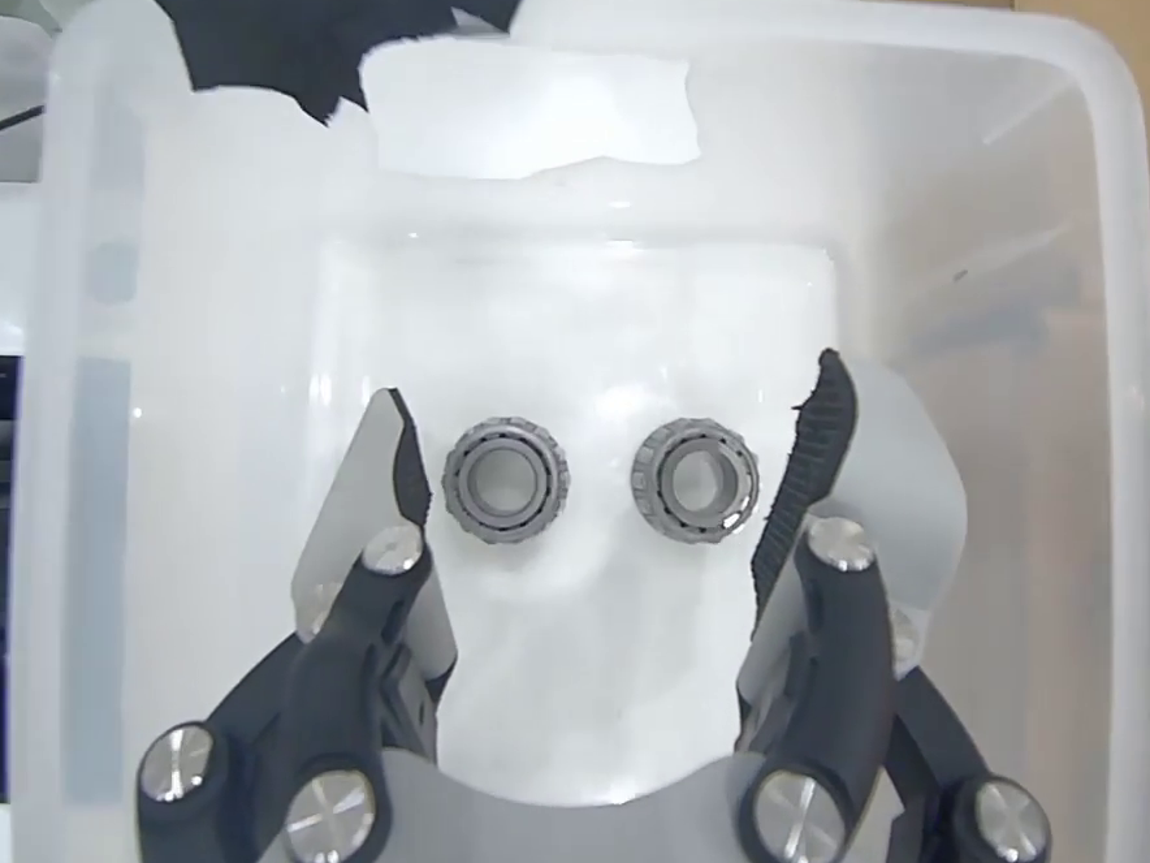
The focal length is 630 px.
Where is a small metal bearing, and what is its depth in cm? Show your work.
Pixel: (692, 473)
Edge pixels: (631, 480), (757, 480)
Size in pixels = 757 - 631 = 126 px
Real size ~ 3.8 cm
Distance from the camera = focal length * real size / size in pixels = 630 * 3.8 / 126 = 19.0 cm
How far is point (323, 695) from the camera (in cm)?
7.0
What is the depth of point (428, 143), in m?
0.150
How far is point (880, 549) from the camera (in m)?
0.089
